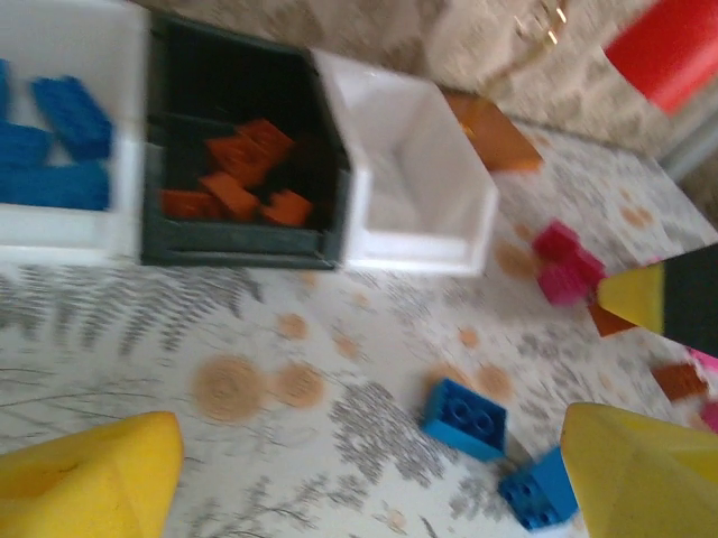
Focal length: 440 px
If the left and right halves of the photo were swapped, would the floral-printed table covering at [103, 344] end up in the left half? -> No
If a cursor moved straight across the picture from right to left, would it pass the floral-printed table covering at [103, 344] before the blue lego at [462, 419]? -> No
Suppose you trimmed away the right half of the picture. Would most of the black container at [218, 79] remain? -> Yes
